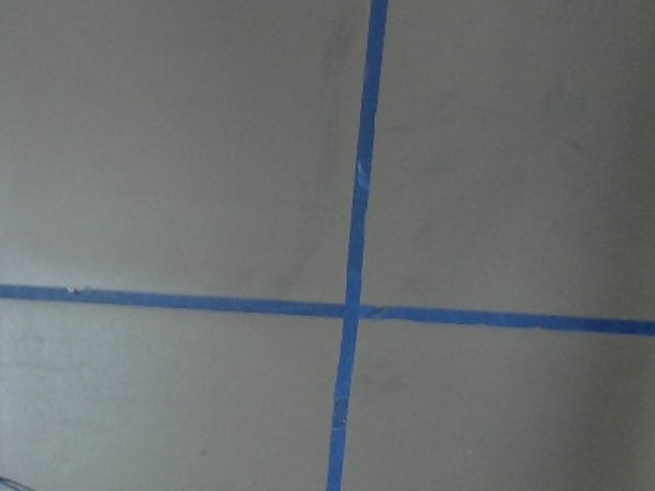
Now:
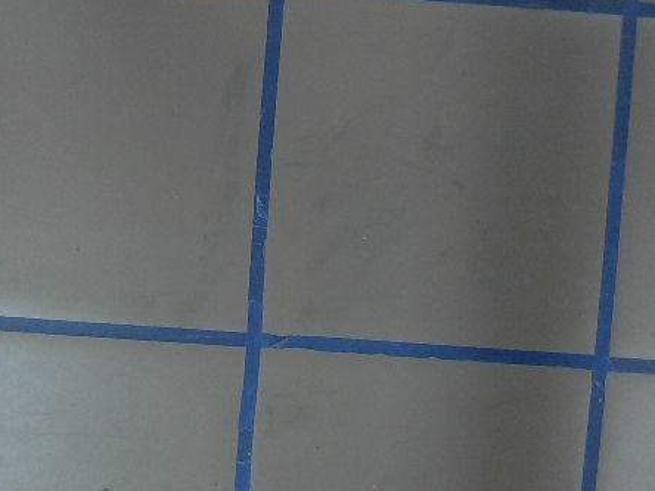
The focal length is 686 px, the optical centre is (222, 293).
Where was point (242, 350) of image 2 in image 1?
[339, 321]
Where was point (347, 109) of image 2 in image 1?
[460, 66]
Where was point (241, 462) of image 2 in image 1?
[336, 429]
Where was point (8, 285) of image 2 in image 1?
[101, 258]
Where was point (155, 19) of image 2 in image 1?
out of view
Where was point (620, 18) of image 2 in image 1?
out of view
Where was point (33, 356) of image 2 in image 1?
[129, 328]
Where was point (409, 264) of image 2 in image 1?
[518, 234]
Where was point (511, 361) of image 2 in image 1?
[618, 333]
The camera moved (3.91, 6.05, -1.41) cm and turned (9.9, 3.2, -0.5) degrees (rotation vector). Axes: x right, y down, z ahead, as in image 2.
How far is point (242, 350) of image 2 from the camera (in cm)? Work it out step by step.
Same point in image 1: (339, 321)
Lens distortion: small
Without the rotation = (339, 321) rotated by (-9.9, -3.2, 0.5) degrees = (301, 442)
Disparity in y = 442 - 350 = 92 px
Pixels from centre = 442 - 293 = 149 px
Depth = (focal length * move down - pixels from centre * move ahead) / disparity = (686 * 6.05 - 149 * (-1.41)) / 92 = (4150.3 - (-210.09)) / 92 = 4360.39 / 92 = 47.4 cm
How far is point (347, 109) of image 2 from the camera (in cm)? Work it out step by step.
Same point in image 1: (460, 66)
Lens distortion: small
Without the rotation = (460, 66) rotated by (-9.9, -3.2, 0.5) degrees = (411, 196)
Disparity in y = 196 - 109 = 87 px
Pixels from centre = 196 - 293 = -97 px
Depth = (focal length * move down - pixels from centre * move ahead) / disparity = (686 * 6.05 - (-97) * (-1.41)) / 87 = (4150.3 - 136.77) / 87 = 4013.53 / 87 = 46.1 cm
